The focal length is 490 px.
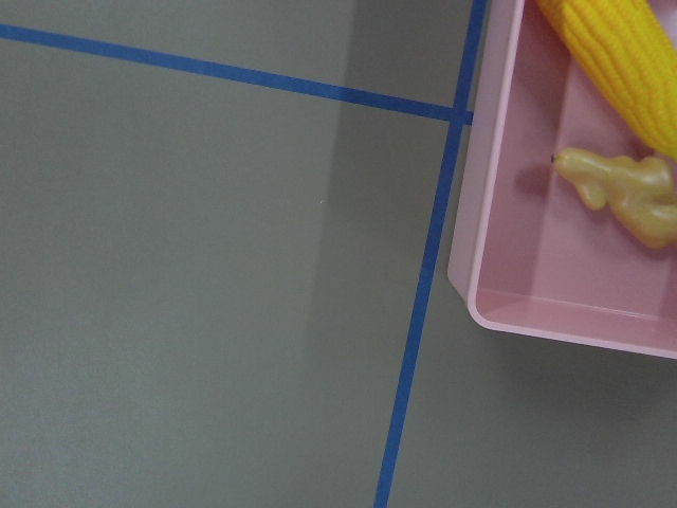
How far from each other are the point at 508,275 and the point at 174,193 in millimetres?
250

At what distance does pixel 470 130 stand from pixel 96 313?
0.996ft

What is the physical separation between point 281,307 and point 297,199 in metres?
0.080

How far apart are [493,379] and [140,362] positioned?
26.3cm

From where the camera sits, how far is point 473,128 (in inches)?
13.38

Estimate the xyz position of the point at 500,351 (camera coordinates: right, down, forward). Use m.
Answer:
(0.120, 0.070, 0.364)

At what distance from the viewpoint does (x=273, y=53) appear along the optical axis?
0.349 m

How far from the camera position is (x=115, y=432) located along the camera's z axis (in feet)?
1.217

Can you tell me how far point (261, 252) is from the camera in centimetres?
36.0

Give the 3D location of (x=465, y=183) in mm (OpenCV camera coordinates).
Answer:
(86, -50, 334)

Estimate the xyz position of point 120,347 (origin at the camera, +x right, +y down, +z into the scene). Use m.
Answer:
(-0.163, 0.067, 0.366)

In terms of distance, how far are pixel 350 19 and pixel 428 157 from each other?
0.364ft

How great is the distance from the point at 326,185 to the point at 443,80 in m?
0.111

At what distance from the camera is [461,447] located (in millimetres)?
370

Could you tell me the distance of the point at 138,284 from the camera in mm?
362

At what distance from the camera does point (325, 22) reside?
0.347 metres

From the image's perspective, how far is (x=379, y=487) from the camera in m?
0.372

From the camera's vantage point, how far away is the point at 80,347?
366 millimetres
